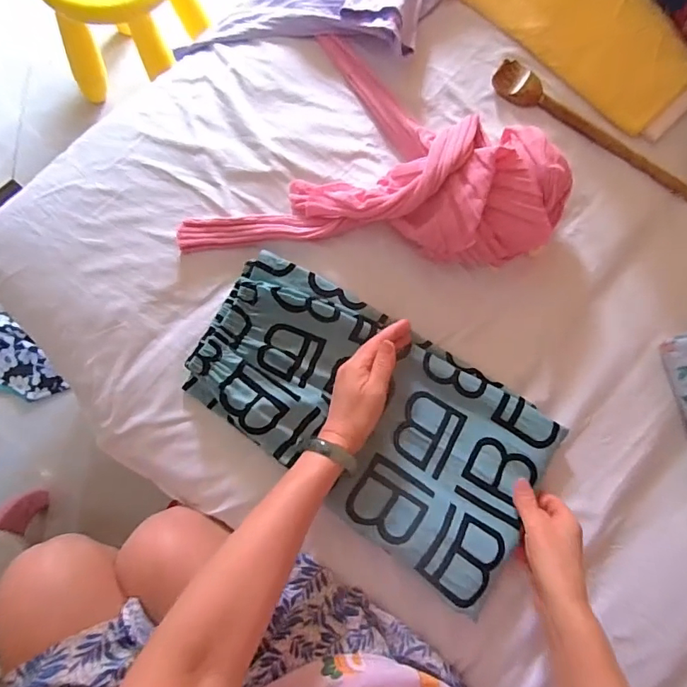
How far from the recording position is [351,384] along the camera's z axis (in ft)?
1.585

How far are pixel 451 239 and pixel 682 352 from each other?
0.983 ft

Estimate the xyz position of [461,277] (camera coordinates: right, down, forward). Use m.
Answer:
(0.141, -0.079, 0.564)

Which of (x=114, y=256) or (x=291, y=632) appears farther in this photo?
(x=114, y=256)

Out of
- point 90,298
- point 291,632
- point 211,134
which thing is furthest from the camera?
point 211,134

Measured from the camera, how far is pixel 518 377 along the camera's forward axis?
0.559 meters

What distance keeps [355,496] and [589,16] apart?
2.106 ft

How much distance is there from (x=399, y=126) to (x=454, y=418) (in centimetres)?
36.5

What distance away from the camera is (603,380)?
0.564 meters

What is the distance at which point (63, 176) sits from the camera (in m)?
0.578

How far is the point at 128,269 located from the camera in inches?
22.28

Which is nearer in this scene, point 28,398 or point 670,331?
point 670,331

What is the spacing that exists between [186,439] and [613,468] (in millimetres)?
489

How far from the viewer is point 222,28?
664mm

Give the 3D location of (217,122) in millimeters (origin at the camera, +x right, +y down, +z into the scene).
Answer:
(-160, -281, 601)

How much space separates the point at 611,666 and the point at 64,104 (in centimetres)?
142.1

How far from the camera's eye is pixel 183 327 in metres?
0.554

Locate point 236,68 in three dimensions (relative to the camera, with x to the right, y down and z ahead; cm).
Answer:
(-14.0, -36.1, 61.9)

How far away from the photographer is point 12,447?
3.220 ft

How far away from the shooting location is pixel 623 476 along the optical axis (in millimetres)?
541

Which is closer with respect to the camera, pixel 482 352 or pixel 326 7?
pixel 482 352

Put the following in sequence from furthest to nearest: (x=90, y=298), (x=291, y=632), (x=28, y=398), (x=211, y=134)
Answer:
(x=28, y=398) > (x=211, y=134) > (x=90, y=298) > (x=291, y=632)

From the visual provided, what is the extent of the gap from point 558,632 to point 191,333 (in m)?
0.473
